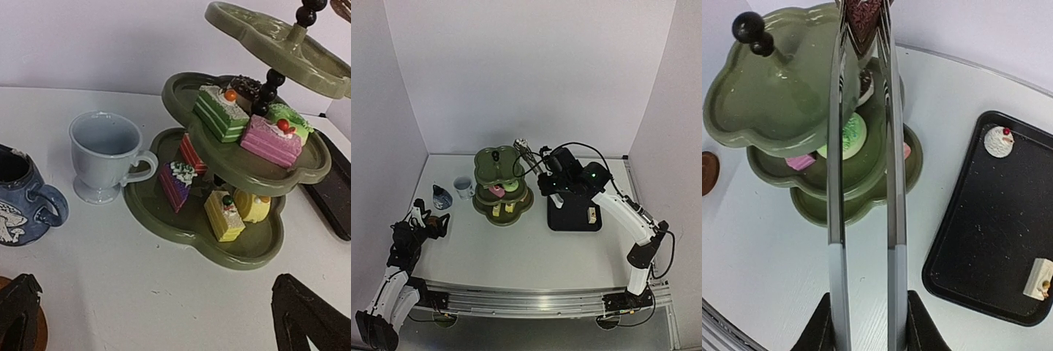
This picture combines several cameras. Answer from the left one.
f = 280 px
Edge to edge, the white cup at (102, 156) spans 3.6 inches.
Measured in 3D, the distance from the small blue cup at (11, 192) to the white cup at (102, 156) is 4.0 inches.
Looking at the white cup at (102, 156) and the small blue cup at (11, 192), the camera sits closer to the small blue cup.
